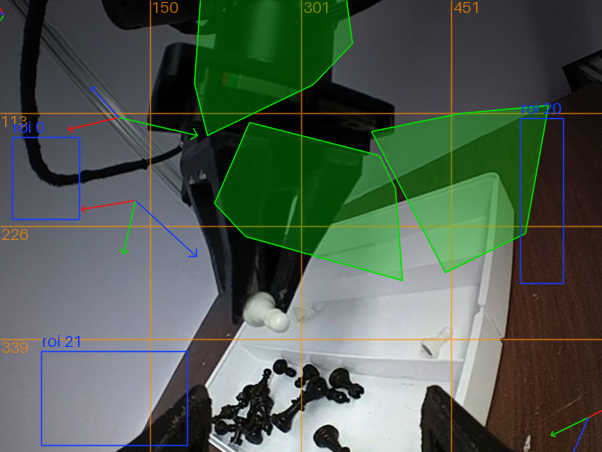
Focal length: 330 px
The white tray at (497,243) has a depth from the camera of 20.0 centimeters.
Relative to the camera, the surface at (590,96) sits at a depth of 26.1 centimeters.
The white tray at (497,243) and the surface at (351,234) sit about 19.9 centimeters from each other.
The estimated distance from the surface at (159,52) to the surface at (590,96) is 66.0 centimeters.
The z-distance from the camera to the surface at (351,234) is 38.4 centimeters.
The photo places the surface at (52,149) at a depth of 50.7 centimeters.
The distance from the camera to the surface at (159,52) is 51.1 centimeters.
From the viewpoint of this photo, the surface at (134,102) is 60.5 centimeters away.
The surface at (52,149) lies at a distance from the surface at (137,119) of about 19.6 centimeters.
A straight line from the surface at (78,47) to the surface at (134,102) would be 20.6 centimeters long.
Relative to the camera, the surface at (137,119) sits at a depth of 63.5 centimeters.
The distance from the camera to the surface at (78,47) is 55.3 centimeters.
